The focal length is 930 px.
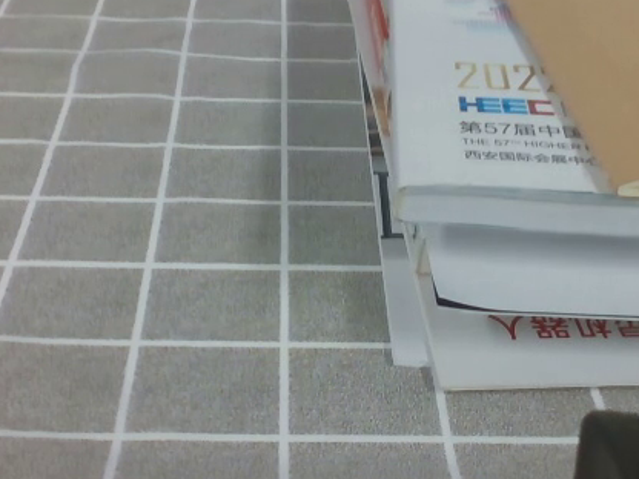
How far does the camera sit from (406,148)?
10.79 inches

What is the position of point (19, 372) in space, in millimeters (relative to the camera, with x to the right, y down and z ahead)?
(-95, 42, 295)

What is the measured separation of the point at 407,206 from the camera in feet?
0.861

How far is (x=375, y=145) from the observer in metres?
0.386

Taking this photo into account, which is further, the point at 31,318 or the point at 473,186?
the point at 31,318

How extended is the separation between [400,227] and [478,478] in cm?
11.0

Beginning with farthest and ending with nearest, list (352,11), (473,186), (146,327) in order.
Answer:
(352,11) > (146,327) > (473,186)

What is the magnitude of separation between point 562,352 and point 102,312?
0.498 ft

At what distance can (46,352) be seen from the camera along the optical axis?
30.2cm

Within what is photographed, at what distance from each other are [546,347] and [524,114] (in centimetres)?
7.2

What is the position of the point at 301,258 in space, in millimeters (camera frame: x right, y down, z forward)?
(-6, 7, 335)

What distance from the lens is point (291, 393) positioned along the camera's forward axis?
28.6cm

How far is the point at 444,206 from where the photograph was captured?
261 mm

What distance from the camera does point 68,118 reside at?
41.3 cm

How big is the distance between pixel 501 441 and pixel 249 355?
84mm

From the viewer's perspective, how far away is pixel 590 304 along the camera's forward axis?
0.269 m

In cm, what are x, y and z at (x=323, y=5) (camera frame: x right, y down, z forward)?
(0.2, -12.2, 49.3)

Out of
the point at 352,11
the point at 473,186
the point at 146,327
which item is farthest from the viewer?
the point at 352,11

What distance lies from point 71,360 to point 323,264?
0.093 m

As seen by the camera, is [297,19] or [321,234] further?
[297,19]

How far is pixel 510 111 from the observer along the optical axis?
0.944 ft

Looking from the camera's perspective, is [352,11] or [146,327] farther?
[352,11]

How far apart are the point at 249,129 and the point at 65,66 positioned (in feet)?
0.353
